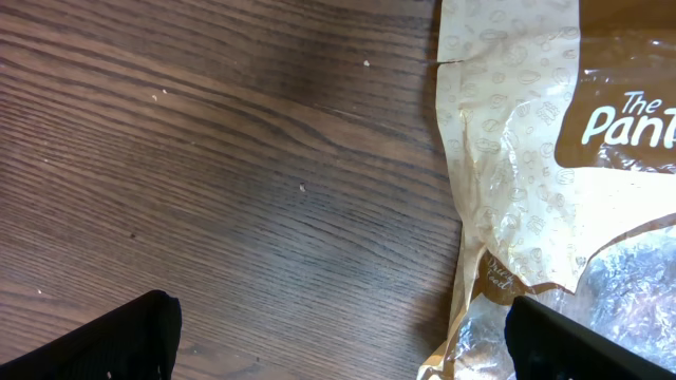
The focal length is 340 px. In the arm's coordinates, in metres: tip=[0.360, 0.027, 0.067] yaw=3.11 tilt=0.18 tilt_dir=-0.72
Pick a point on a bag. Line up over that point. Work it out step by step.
Bag: pixel (557, 73)
Going straight down, the gripper lands at: (358, 210)
Offset right in the image ≈ 0.065 m
Offset up in the image ≈ 0.063 m
Image right, in the arm's axes = (cos(yaw), sin(yaw)) = (cos(3.11), sin(3.11)) = (-1.000, 0.032)
Image up, in the arm's axes = (-sin(yaw), cos(yaw)) = (-0.032, -1.000)
Move = offset right × image right + offset up × image up = 0.065 × (-1.000, 0.032) + 0.063 × (-0.032, -1.000) = (-0.067, -0.061) m
New position = tip + move = (0.360, 0.027) + (-0.067, -0.061) = (0.293, -0.034) m
Distance to move = √((-0.067)² + (-0.061)²) = 0.091 m
Lined up before the move (within 0.02 m)? 0.091 ≥ 0.02, so no
